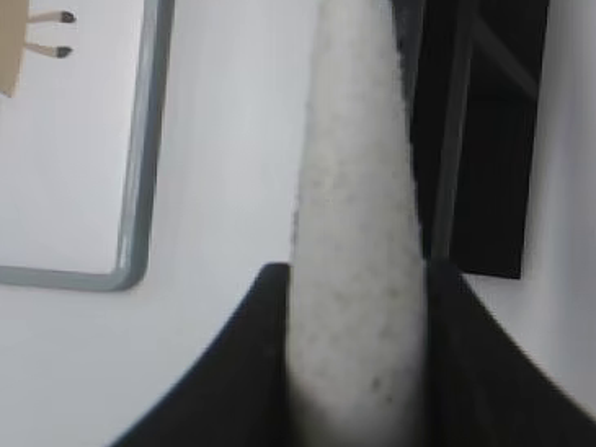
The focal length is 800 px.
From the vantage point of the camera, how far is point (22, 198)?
0.37m

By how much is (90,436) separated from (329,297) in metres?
0.30

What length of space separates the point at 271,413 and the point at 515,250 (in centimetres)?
26.3

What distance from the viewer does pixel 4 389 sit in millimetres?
381

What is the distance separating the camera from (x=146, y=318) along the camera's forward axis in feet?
1.21

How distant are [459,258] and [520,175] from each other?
44 millimetres

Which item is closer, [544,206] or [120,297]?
[544,206]

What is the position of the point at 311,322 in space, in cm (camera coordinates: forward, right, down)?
(9.6, 0.2, 1.2)

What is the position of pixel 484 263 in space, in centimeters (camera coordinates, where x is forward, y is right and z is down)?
(33.5, 7.9, 1.7)

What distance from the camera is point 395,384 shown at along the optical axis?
0.302 feet

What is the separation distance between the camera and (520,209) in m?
0.33

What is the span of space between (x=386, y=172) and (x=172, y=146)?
0.884 feet

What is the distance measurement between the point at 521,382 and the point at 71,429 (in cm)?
32.4

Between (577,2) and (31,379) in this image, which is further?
(31,379)

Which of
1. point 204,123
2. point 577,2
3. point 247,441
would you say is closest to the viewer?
point 247,441

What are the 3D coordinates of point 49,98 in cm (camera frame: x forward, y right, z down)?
(37.0, -11.1, -5.7)

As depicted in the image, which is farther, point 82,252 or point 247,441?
point 82,252

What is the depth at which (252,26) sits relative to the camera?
35.8cm

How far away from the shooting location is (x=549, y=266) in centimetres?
33.5

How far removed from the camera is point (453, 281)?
110 millimetres

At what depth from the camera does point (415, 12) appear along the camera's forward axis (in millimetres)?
219

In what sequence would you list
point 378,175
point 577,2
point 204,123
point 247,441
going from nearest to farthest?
1. point 247,441
2. point 378,175
3. point 577,2
4. point 204,123

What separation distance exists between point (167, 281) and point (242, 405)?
0.945 feet
